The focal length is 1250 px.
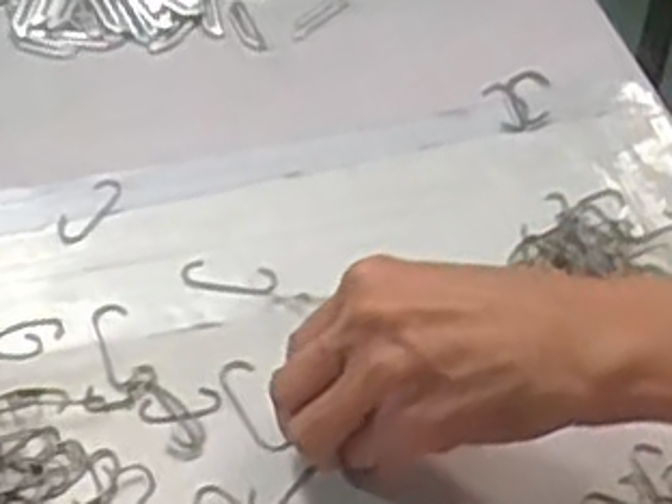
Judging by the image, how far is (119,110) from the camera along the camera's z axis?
2.080ft

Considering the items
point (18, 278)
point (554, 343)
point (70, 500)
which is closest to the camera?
point (554, 343)

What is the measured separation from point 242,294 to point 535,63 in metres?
0.20

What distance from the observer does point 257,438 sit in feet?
1.65

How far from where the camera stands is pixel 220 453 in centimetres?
49.8

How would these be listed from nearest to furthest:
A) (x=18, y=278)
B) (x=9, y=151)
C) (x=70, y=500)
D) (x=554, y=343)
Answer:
(x=554, y=343)
(x=70, y=500)
(x=18, y=278)
(x=9, y=151)

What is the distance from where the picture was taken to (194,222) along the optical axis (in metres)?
0.58

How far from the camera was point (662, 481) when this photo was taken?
1.602 feet

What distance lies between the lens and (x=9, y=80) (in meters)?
0.65

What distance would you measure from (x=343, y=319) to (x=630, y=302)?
9.6cm

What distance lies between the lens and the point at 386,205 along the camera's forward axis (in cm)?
59.1

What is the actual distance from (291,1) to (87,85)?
0.12 meters

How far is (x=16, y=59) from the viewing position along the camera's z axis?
65.8 cm

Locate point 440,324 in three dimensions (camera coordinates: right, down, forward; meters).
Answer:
(0.035, 0.025, 0.431)

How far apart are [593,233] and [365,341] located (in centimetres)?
18.1

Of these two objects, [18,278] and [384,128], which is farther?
[384,128]

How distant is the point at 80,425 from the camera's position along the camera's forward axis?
0.51 metres

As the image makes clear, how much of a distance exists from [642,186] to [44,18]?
327 millimetres

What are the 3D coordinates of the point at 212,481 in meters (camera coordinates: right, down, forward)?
(-0.049, 0.090, 0.489)

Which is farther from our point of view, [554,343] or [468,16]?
[468,16]

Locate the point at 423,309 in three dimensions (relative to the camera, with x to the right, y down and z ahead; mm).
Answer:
(30, 20, 434)

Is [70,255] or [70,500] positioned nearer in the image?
[70,500]

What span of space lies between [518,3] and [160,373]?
29.3 cm
